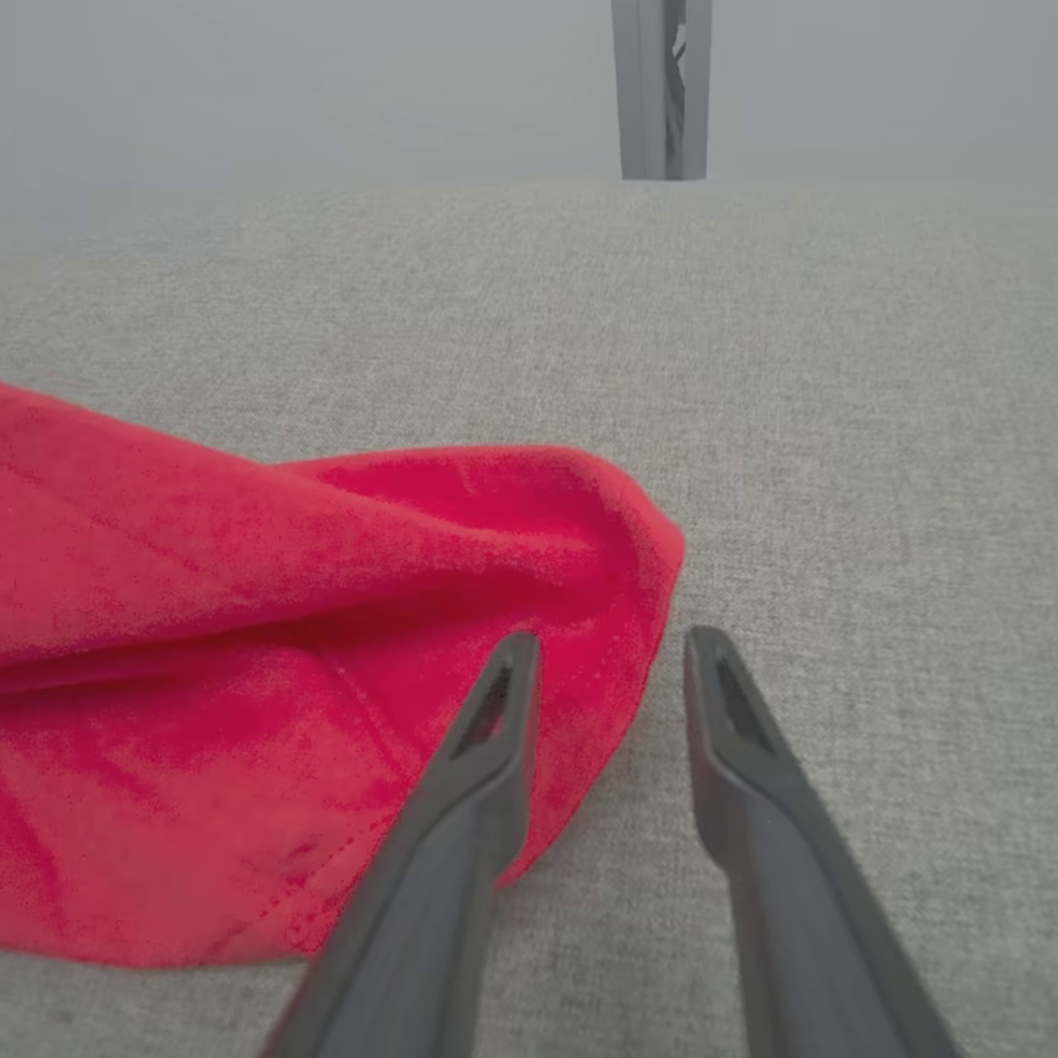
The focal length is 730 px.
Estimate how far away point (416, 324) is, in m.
0.223
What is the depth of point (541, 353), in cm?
20.7
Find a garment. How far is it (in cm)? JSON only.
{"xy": [78, 651], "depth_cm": 11.7}
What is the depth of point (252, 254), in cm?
26.8
